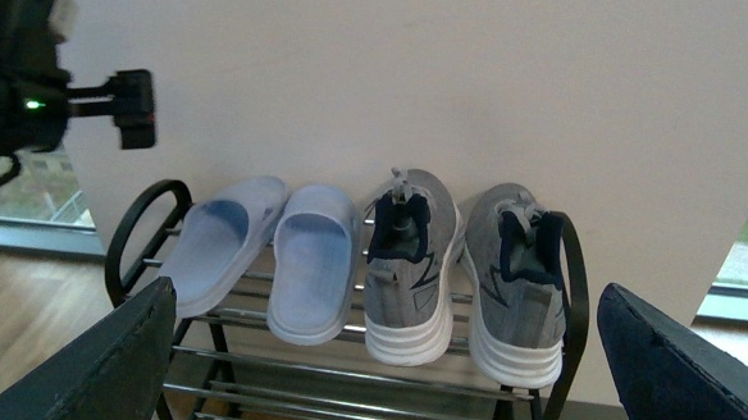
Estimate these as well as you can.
- Would the gripper have to move left or right to meet the grey knit sneaker at (512,265)?
- The answer is right.
- From the fingertips, how far forward (along the gripper axis) is the grey knit sneaker at (512,265)? Roughly is fine.
- It's 0.28 meters.
